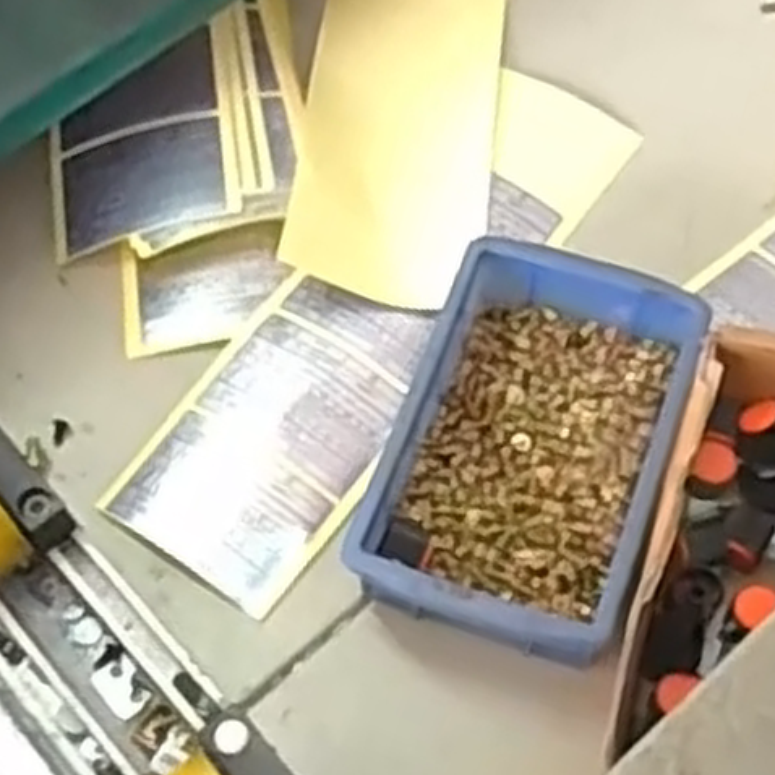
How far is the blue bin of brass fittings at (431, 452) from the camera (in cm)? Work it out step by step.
Edge pixels: (592, 260), (466, 633)
Real span ~ 14.3 cm
Span in pixels = sqrt((592 - 466)**2 + (633 - 260)**2) = 394 px
Focal length ~ 1290 px
Distance = focal length * real span / span in pixels = 1290 * 14.3 / 394 = 46.8 cm
